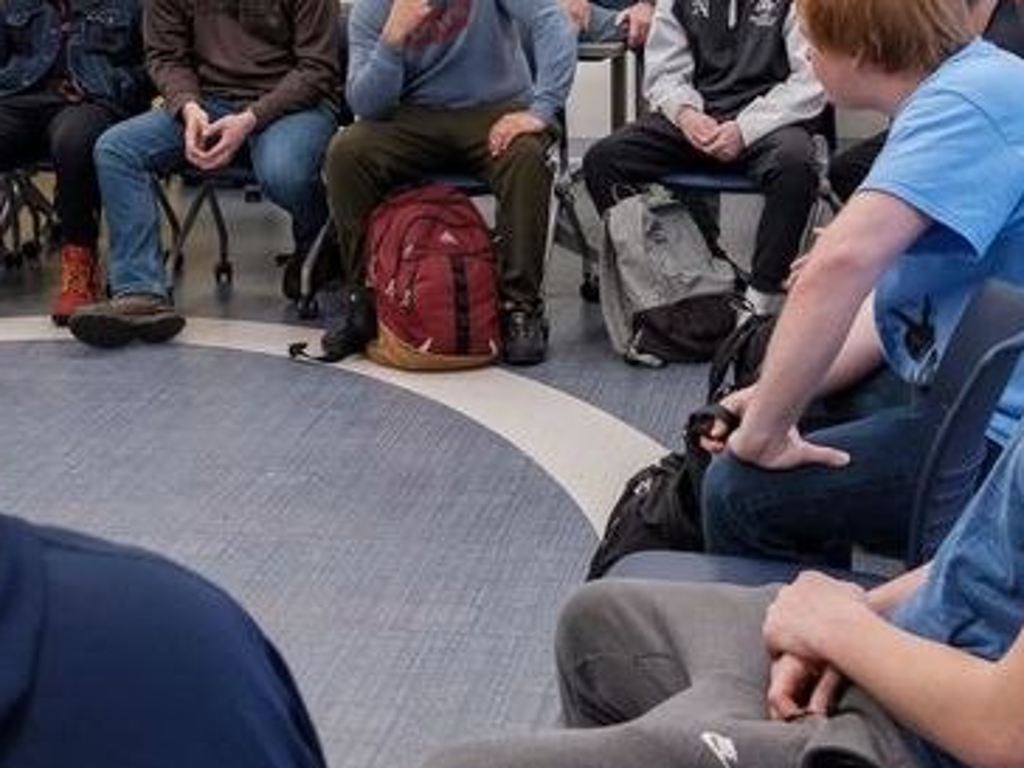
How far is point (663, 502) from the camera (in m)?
2.975
